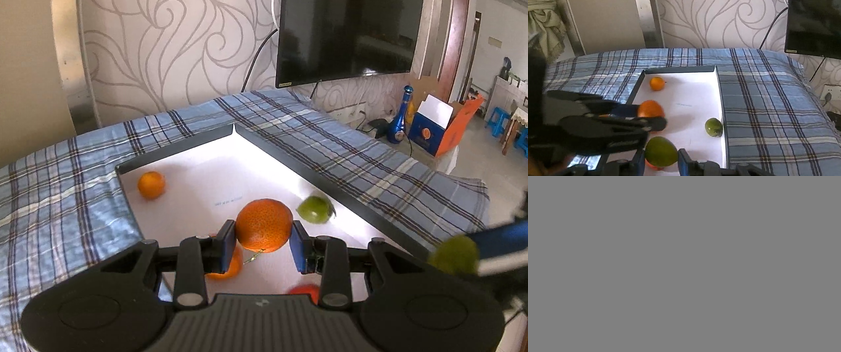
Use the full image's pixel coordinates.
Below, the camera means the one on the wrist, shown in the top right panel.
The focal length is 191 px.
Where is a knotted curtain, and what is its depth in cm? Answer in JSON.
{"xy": [531, 1], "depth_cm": 51.0}
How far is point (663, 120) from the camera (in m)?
0.246
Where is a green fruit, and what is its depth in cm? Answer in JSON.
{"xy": [661, 151], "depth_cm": 14.2}
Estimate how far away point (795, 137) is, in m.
0.269
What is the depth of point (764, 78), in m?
0.415
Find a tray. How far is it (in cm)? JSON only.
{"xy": [695, 93], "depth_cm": 41.1}
